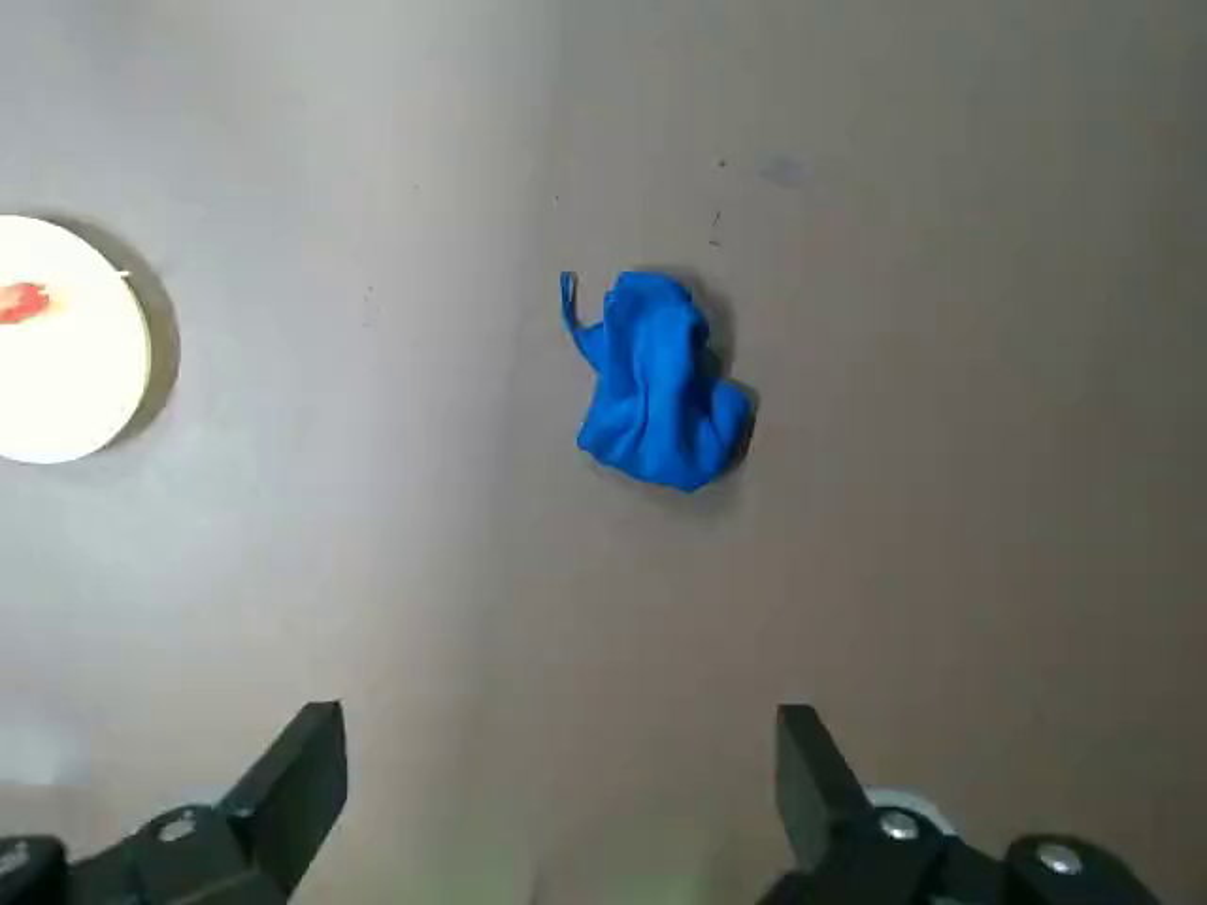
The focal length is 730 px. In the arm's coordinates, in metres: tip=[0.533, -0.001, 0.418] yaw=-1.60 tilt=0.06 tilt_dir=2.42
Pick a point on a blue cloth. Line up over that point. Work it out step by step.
Blue cloth: pixel (664, 423)
Going straight down, the gripper lands at: (614, 446)
Gap right in the image: about 0.036 m
Gap up in the image: about 0.019 m
Image right, in the arm's axes = (cos(yaw), sin(yaw)) = (cos(-1.60), sin(-1.60)) = (-0.029, -1.000)
Image up, in the arm's axes = (-sin(yaw), cos(yaw)) = (1.000, -0.029)
Move = gap right * image right + gap up * image up = 0.036 * (-0.029, -1.000) + 0.019 * (1.000, -0.029) = (0.018, -0.037) m
Target = tip + move = (0.533, -0.001) + (0.018, -0.037) = (0.551, -0.038) m
Distance to move = sqrt(0.018^2 + (-0.037)^2) = 0.041 m
Lined up already (within 0.02 m)? 0.041 >= 0.02, so no
